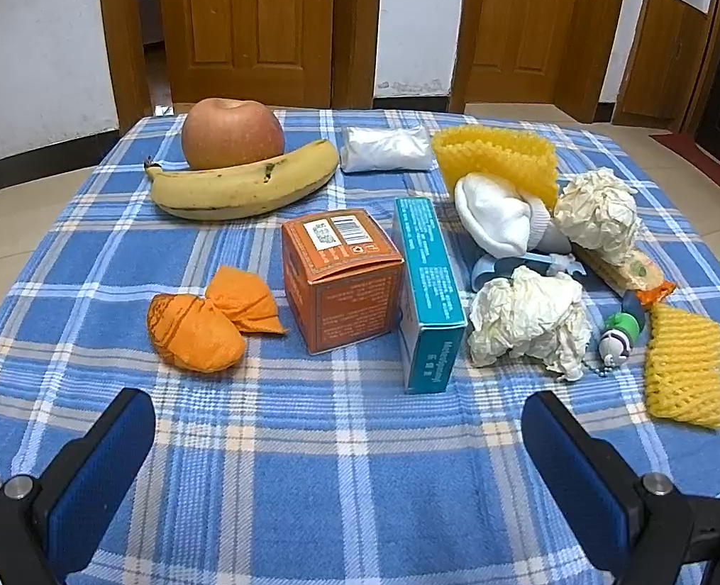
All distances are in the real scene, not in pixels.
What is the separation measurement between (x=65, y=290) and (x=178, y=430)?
128mm

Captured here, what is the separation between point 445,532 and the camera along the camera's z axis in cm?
15.0

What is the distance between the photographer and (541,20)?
5.811 ft

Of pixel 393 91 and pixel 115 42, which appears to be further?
pixel 393 91

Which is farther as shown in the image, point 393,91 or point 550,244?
point 393,91

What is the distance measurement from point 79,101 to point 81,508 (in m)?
1.631

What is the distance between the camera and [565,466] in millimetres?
85

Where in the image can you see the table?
(333, 508)

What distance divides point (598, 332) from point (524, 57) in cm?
219.9

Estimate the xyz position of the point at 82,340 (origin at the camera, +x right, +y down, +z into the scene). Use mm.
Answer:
(-149, 28, 200)

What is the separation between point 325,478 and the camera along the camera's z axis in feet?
0.541

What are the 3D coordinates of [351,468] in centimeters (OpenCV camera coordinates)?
(-0.3, 7.2, 16.9)

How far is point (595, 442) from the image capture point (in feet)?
0.271

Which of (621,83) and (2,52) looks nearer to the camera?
(2,52)

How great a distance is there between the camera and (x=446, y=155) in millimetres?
250

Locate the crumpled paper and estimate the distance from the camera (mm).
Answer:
[528, 323], 186 mm

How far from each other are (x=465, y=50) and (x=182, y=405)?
1.816 m

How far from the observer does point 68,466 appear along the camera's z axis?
0.068 meters

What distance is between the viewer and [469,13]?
4.771 ft
